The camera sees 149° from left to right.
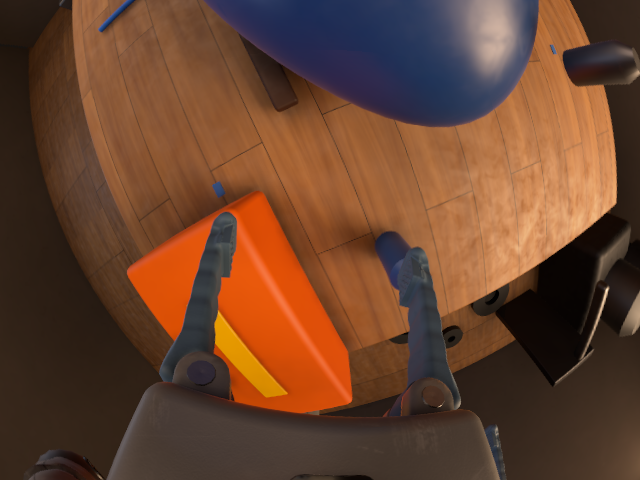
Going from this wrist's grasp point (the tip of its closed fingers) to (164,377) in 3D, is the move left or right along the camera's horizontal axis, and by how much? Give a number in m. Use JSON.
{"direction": "left", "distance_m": 0.051}

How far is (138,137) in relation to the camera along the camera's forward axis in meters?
0.33

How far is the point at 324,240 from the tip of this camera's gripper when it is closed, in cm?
22.2

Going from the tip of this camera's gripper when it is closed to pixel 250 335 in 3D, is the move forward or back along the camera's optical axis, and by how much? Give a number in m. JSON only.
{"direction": "forward", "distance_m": 0.122}

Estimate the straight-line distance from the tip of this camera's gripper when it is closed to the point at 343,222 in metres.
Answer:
0.22

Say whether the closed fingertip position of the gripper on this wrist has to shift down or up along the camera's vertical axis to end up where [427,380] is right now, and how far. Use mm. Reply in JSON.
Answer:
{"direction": "down", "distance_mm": 45}

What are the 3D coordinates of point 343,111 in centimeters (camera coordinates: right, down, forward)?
(3.5, -19.2, 32.6)

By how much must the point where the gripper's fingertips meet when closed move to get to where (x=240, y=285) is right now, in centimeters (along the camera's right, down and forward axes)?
(-9.4, 4.8, 9.4)

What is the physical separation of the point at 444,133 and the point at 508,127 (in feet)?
0.49

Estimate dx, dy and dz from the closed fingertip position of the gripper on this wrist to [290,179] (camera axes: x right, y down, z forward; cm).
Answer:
(-4.7, -9.9, 18.8)

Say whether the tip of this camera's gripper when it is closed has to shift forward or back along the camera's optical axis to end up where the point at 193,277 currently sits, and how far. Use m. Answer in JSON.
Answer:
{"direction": "forward", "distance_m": 0.092}

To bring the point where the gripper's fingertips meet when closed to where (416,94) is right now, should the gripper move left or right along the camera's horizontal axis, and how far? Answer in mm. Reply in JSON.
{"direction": "right", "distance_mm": 68}

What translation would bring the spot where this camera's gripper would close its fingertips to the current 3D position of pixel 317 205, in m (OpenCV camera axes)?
(-0.005, -0.060, 0.202)

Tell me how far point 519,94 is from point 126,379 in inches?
103.33

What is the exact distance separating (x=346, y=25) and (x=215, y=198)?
335 millimetres

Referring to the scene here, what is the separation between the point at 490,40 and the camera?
0.09 meters

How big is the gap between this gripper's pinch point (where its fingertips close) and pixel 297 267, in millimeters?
211

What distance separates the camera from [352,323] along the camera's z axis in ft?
1.51

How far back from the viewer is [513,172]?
344 millimetres

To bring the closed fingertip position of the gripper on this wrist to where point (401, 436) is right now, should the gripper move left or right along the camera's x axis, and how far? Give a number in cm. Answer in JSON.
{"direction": "right", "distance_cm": 1.9}
